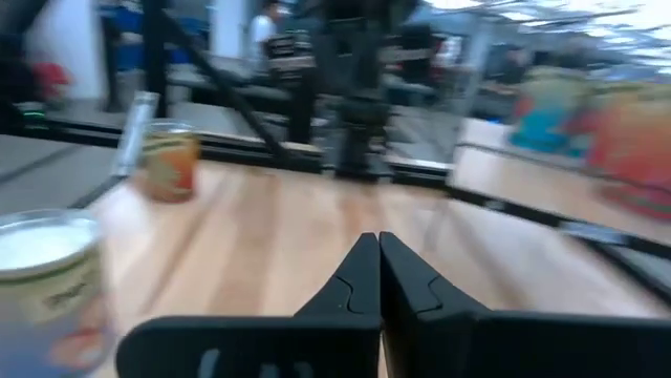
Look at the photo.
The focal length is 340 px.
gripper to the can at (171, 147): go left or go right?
I'd say left.
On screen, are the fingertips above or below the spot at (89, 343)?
The fingertips appear above the spot at (89, 343) in the image.
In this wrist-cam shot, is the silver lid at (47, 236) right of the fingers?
no
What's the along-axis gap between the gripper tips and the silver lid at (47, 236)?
Roughly 9.3 centimetres.
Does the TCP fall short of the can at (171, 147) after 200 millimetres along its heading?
yes
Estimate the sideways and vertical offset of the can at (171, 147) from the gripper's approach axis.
To center the can at (171, 147) on the tool axis, the gripper moves 22.5 centimetres to the left and 4.4 centimetres down.
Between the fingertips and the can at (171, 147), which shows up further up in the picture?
The can at (171, 147) is further up in the picture.
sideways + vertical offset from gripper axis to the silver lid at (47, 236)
It's 19.4 centimetres to the left and 4.6 centimetres down.
